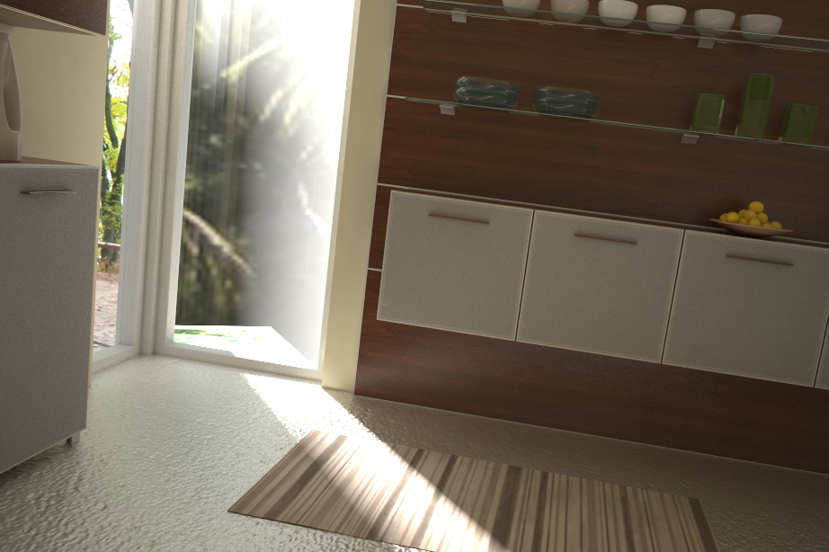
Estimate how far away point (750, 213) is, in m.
3.274
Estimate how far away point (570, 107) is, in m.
3.386
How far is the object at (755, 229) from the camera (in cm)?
335.7
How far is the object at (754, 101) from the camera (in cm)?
330.2
